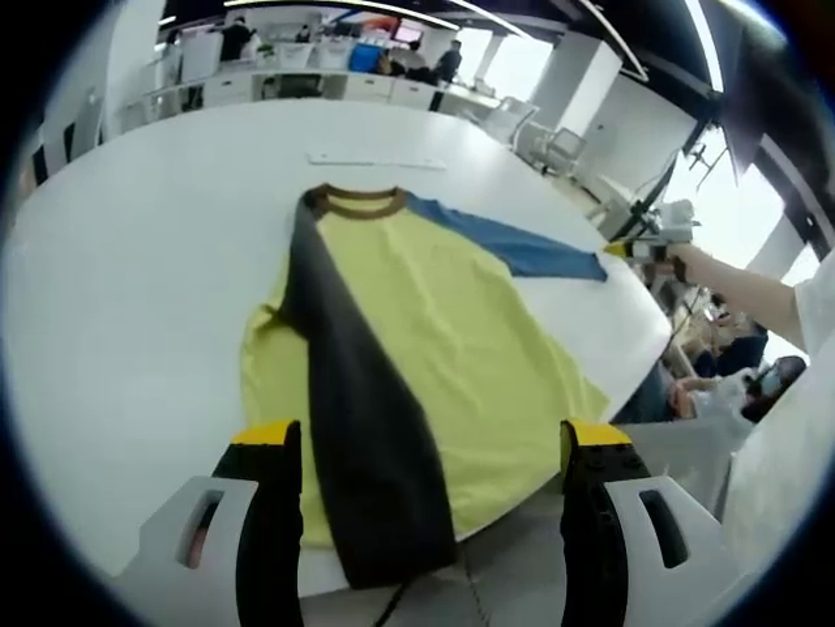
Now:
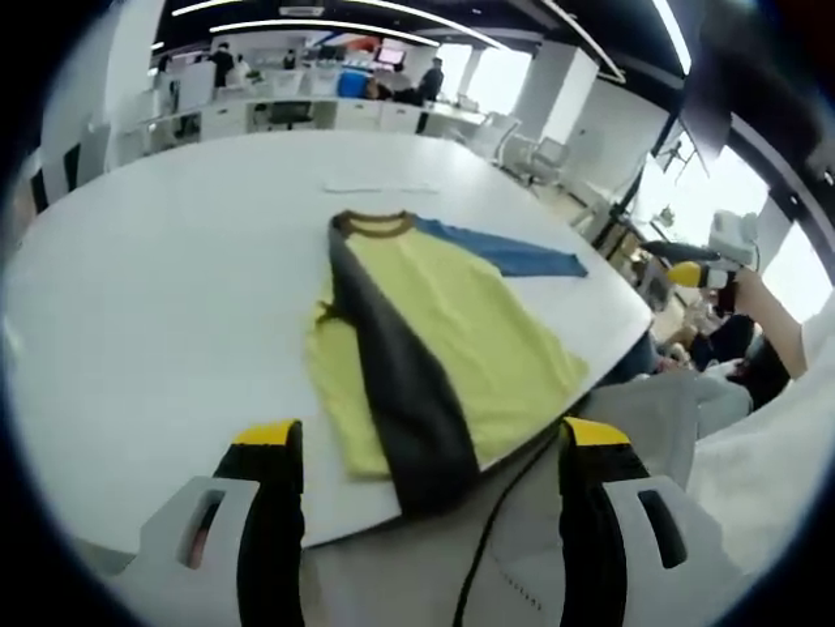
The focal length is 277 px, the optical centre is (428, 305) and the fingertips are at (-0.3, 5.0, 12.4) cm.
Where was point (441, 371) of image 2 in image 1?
[415, 407]
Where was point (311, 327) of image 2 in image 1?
[247, 338]
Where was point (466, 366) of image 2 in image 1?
[450, 399]
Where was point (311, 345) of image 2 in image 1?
[245, 363]
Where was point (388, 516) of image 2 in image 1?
[334, 588]
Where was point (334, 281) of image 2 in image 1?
[289, 276]
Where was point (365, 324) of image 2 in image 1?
[319, 337]
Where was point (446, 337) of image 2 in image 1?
[429, 358]
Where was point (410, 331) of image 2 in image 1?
[377, 348]
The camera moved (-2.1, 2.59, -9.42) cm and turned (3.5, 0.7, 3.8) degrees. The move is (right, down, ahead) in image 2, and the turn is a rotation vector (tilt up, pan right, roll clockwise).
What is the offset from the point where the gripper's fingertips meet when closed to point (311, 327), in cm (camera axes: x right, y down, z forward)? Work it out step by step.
Match in image 1: (247, 338)
Lens distortion: too large to triangulate
Depth by eye ≈ 29.1 cm
Right of the camera ≈ -13.2 cm
Down from the camera ≈ 2.4 cm
Offset = (right, down, depth) - fingertips = (-13.2, 2.4, 29.1) - (-0.3, 5.0, 12.4) = (-12.9, -2.6, 16.7) cm
Between the fingers? no
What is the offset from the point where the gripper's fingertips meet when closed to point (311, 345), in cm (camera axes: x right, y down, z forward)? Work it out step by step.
Match in image 1: (245, 363)
Lens distortion: too large to triangulate
Depth by eye ≈ 28.0 cm
Right of the camera ≈ -12.8 cm
Down from the camera ≈ 4.3 cm
Offset = (right, down, depth) - fingertips = (-12.8, 4.3, 28.0) - (-0.3, 5.0, 12.4) = (-12.5, -0.7, 15.6) cm
Between the fingers? no
